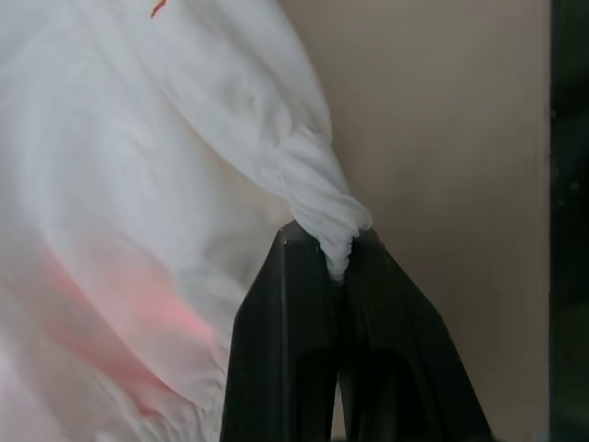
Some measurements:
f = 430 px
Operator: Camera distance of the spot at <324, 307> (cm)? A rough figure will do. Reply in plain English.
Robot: That's 7 cm.
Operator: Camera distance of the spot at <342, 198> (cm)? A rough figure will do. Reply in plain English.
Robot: That's 7 cm.
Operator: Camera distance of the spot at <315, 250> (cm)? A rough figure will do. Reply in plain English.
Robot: That's 7 cm.
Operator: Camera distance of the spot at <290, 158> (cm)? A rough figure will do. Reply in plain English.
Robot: That's 8 cm.
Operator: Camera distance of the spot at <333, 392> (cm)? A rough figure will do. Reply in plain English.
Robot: That's 7 cm.
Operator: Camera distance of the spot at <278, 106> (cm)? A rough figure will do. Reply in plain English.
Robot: That's 8 cm.
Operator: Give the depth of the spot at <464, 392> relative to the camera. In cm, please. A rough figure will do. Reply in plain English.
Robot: The spot at <464, 392> sits about 6 cm away.
